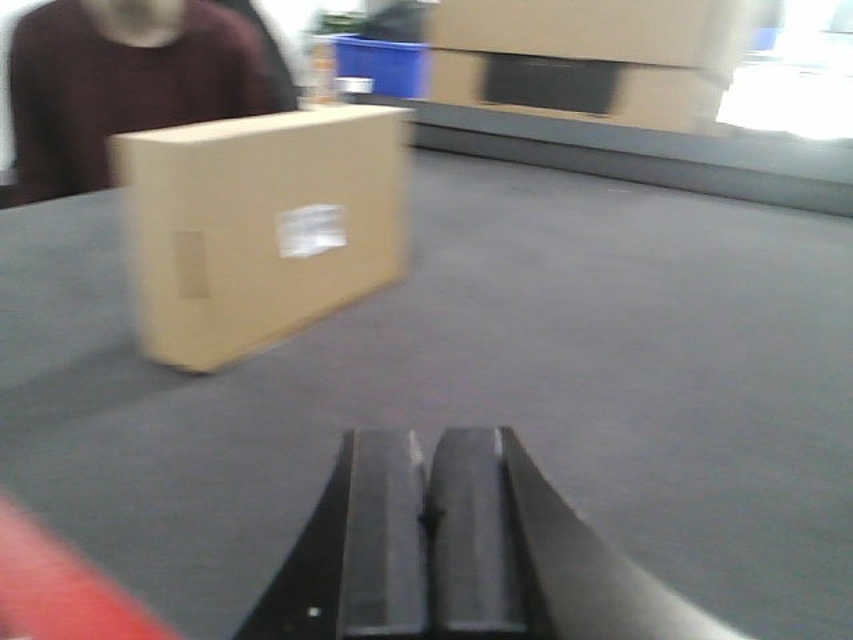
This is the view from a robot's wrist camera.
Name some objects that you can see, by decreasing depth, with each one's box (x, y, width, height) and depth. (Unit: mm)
brown cardboard box: [430, 0, 324, 81]; 975 mm
brown cardboard box: [429, 51, 295, 81]; 946 mm
brown cardboard box: [113, 107, 295, 265]; 429 mm
red strip: [0, 495, 180, 145]; 270 mm

